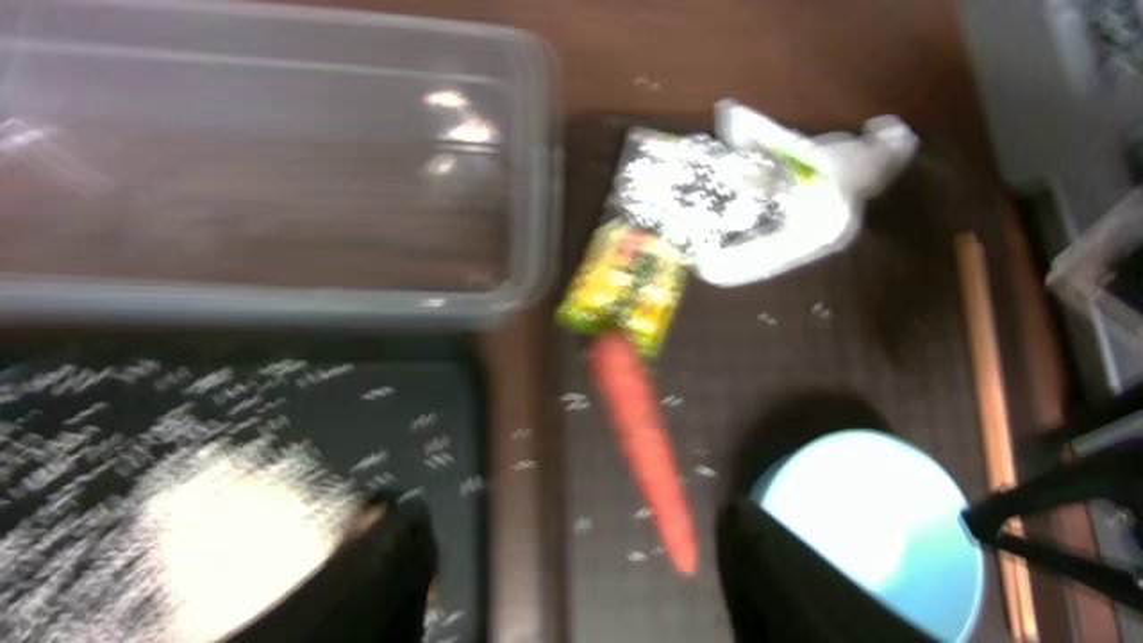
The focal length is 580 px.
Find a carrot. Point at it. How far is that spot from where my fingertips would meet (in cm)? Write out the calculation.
Where the fingertips would meet: at (570, 527), depth ≈ 9.5 cm
Carrot: at (625, 384), depth ≈ 30.5 cm
Ahead = object depth - fingertip depth = 30.5 - 9.5 = 21.0 cm
Right of the fingertips ≈ 2.7 cm
Down from the fingertips ≈ -0.1 cm
Total distance = sqrt(ahead^2 + right^2 + down^2) = sqrt(21.0^2 + 2.7^2 + (-0.1)^2) = 21.2 cm
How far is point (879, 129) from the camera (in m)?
0.367
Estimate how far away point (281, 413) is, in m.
0.306
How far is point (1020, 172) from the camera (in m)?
0.381
